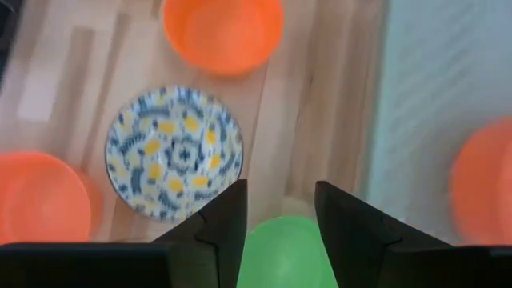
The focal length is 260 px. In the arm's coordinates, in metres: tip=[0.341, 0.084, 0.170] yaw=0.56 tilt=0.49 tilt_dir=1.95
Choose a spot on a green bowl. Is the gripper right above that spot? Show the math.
Green bowl: pixel (284, 252)
Spot straight below the gripper: (251, 181)
Offset right in the image ≈ 0.037 m
Offset up in the image ≈ -0.077 m
Image right, in the arm's axes = (cos(yaw), sin(yaw)) = (cos(0.56), sin(0.56)) = (0.847, 0.531)
Image up, in the arm's axes = (-sin(yaw), cos(yaw)) = (-0.531, 0.847)
Move = offset right * image right + offset up * image up = 0.037 * (0.847, 0.531) + (-0.077) * (-0.531, 0.847) = (0.072, -0.046) m
New position = tip + move = (0.341, 0.084) + (0.072, -0.046) = (0.413, 0.038) m
Distance to move = sqrt(0.072^2 + (-0.046)^2) = 0.085 m
Lined up (within 0.02 m)? 0.085 >= 0.02, so no
